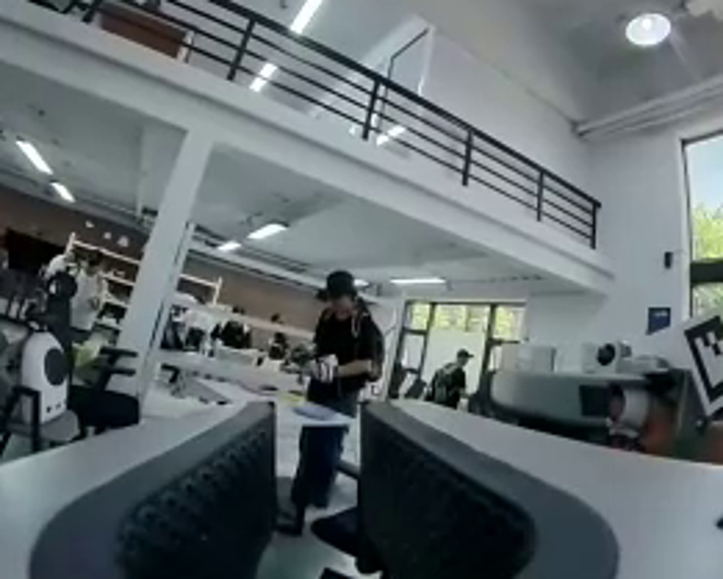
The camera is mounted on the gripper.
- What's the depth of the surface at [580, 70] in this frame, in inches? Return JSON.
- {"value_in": 200.6}
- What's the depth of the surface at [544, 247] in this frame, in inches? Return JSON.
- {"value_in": 177.6}
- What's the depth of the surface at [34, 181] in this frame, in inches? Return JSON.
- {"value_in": 183.4}
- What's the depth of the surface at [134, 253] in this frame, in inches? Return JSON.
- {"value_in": 210.8}
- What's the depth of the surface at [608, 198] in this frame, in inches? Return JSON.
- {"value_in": 206.3}
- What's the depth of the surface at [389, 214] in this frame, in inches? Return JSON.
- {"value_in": 146.5}
